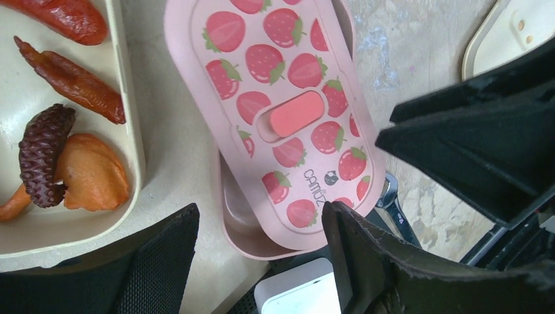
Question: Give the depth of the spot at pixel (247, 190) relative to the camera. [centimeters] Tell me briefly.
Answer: Somewhere near 17.5 cm.

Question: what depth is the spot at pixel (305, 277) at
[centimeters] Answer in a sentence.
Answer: That's 21.3 cm.

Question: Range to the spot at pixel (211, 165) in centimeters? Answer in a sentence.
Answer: I'd say 21.7 cm.

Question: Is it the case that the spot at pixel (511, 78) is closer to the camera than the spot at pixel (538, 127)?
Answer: No

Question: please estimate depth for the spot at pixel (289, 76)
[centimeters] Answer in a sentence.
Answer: The camera is 17.1 cm from the spot at pixel (289, 76).

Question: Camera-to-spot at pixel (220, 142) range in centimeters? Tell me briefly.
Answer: Close to 16.3 cm.

